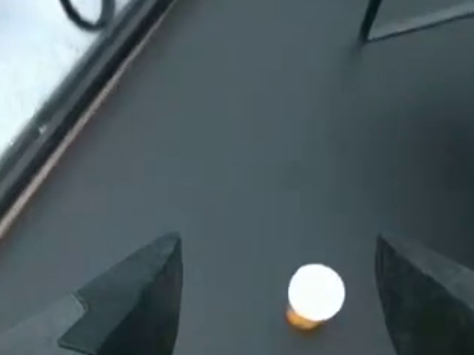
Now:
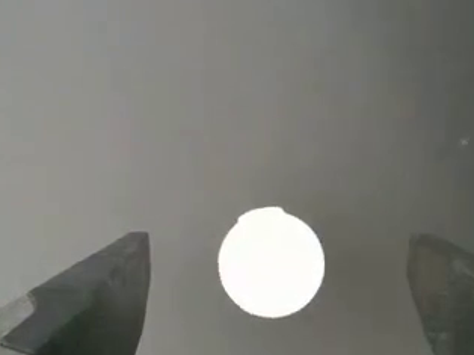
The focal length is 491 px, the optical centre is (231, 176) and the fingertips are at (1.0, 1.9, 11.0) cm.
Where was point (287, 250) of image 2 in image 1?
[323, 287]
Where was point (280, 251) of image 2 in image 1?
[321, 287]
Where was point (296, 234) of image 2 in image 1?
[330, 278]
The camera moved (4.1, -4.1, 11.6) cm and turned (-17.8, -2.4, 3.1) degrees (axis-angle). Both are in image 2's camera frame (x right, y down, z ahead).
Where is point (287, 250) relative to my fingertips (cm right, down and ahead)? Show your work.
In image 1: (323, 287)
Lens distortion: small
With the camera's turn undone = (323, 287) rotated by (17.8, 2.4, -3.1) degrees = (344, 127)
Shift in y = 127 - 250 = -123 px
Pixels from centre = 127 - 176 = -49 px
Depth = (focal length * move down - pixels from centre * move ahead) / shift = (491 * (-4.1) - (-49) * 11.6) / (-123) = (-2013.1 - (-568.4)) / (-123) = -1444.7 / (-123) = 11.7 cm
Right of the camera = (x - centre x) * depth / focal length = (287 - 231) * 11.7 / 491 = 1.3 cm
Down from the camera = (y - centre y) * depth / focal length = (250 - 176) * 11.7 / 491 = 1.8 cm
Offset = (right, down, depth) - fingertips = (1.3, 1.8, 11.7) - (1.0, 1.9, 11.0) = (0.3, -0.1, 0.7) cm
Between the fingers? maybe
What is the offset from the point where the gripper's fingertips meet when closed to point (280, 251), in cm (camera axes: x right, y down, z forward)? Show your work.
In image 1: (321, 287)
Lens distortion: small
With the camera's turn undone = (321, 287) rotated by (17.8, 2.4, -3.1) degrees = (342, 127)
Shift in y = 127 - 251 = -124 px
Pixels from centre = 127 - 176 = -49 px
Depth = (focal length * move down - pixels from centre * move ahead) / shift = (491 * (-4.1) - (-49) * 11.6) / (-124) = (-2013.1 - (-568.4)) / (-124) = -1444.7 / (-124) = 11.7 cm
Right of the camera = (x - centre x) * depth / focal length = (280 - 231) * 11.7 / 491 = 1.2 cm
Down from the camera = (y - centre y) * depth / focal length = (251 - 176) * 11.7 / 491 = 1.8 cm
Offset = (right, down, depth) - fingertips = (1.2, 1.8, 11.7) - (1.0, 1.9, 11.0) = (0.2, -0.1, 0.7) cm
Between the fingers? maybe
